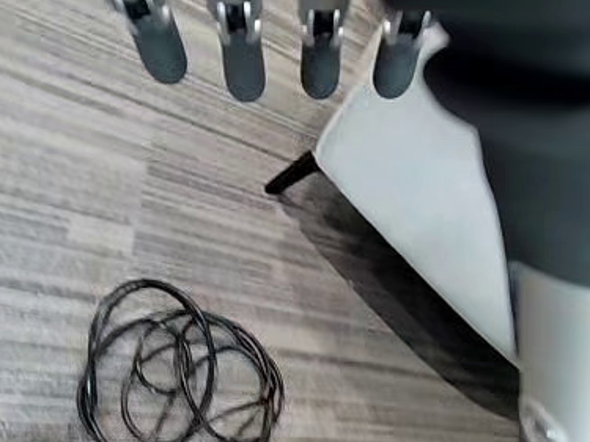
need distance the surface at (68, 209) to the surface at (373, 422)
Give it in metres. 0.48 metres
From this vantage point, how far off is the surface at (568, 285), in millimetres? 86 millimetres
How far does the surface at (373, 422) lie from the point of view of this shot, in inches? 26 inches
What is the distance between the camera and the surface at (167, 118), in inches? 30 inches
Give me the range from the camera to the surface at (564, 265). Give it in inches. 3 inches
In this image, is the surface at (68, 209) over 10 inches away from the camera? yes
